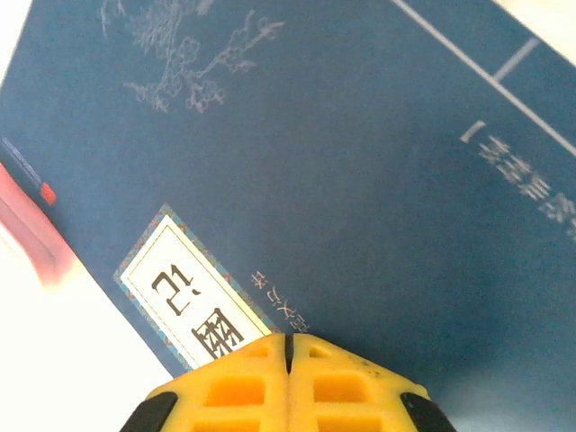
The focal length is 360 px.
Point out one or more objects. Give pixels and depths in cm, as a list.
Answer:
- dark blue book [360,162]: 8.5 cm

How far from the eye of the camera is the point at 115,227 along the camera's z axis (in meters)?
0.121

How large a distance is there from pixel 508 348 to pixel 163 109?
4.32 inches

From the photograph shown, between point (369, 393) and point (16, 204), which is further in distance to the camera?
point (16, 204)

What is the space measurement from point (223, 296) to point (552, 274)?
3.31 inches

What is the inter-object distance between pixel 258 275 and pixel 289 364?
32 millimetres

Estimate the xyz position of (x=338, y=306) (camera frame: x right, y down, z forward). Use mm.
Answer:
(14, 23, 95)

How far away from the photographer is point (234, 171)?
99 mm

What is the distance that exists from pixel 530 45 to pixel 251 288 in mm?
87

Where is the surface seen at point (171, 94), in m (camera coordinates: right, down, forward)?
(-0.034, -0.036, 0.102)

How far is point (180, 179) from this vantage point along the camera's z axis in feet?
0.349

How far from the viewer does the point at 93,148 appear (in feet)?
0.387

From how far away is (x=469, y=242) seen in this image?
0.079 meters

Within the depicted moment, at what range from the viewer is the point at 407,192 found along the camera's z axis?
8.3 cm

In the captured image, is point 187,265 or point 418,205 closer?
point 418,205

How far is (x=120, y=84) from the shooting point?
109 millimetres

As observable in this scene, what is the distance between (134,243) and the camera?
11.9 centimetres

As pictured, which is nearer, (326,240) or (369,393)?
(369,393)
